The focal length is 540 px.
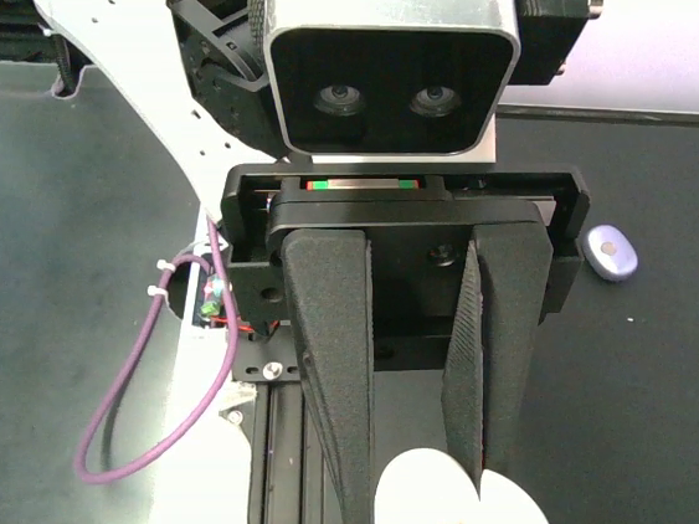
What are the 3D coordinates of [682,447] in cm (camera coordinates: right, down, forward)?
(30.2, 16.9, 45.8)

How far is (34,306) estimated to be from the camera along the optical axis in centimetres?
51.1

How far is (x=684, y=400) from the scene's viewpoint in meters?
0.480

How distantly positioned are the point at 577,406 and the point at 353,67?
0.469 m

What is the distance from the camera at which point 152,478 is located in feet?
1.438

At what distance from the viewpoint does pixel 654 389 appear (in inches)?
19.09

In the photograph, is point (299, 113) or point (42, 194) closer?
point (299, 113)

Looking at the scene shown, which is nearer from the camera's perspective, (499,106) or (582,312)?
(582,312)

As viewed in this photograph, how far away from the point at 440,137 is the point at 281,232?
45 mm

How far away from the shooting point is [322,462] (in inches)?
17.55

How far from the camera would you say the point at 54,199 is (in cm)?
57.0

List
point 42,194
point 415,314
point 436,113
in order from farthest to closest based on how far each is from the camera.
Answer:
point 42,194 → point 415,314 → point 436,113

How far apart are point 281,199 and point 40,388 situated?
429mm

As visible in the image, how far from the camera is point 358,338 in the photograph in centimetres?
12.2

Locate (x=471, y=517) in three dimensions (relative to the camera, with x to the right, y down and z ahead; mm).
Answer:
(25, 53, 108)

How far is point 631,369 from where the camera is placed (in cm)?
49.5

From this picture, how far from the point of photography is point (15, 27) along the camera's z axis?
69.7cm

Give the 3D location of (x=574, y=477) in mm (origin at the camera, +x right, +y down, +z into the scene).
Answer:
(194, 186, 445)

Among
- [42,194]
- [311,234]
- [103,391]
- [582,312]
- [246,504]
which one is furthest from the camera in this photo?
[42,194]

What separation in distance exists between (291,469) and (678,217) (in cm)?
50.4

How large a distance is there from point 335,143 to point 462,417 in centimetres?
6.9

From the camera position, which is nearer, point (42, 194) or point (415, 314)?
point (415, 314)

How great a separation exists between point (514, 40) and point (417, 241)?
0.060 metres
